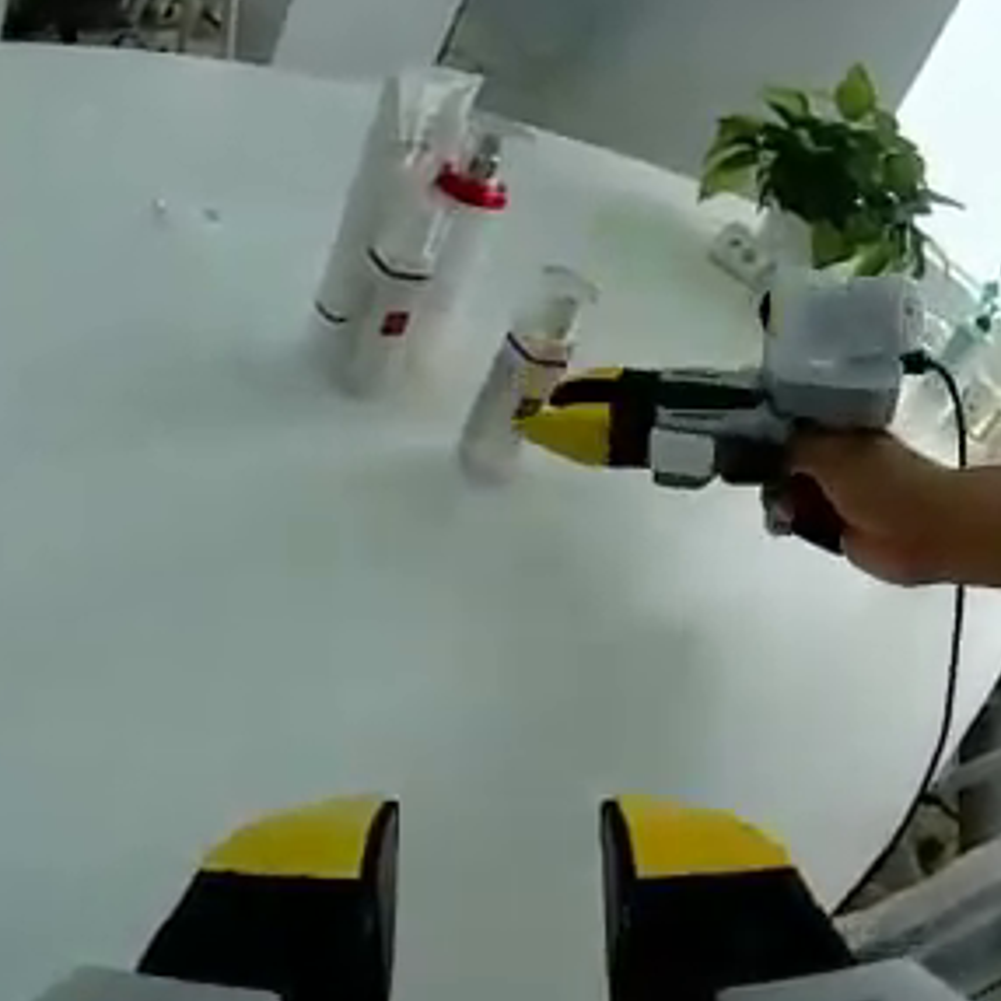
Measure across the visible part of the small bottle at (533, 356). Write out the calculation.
Real span ≈ 12.3 cm
Endpoints: (473, 477), (575, 273)
Apparent span = √((575 - 473)² + (477 - 273)²) = 228 px
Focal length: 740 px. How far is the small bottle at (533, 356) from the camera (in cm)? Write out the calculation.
Distance from the camera = focal length × real span / apparent span = 740 × 12.3 / 228 = 39.9 cm
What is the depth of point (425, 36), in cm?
264.3
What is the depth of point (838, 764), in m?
0.339
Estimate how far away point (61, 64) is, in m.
0.690
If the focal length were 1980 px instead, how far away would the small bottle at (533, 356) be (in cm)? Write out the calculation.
Distance from the camera = focal length × real span / apparent span = 1980 × 12.3 / 228 = 106.8 cm
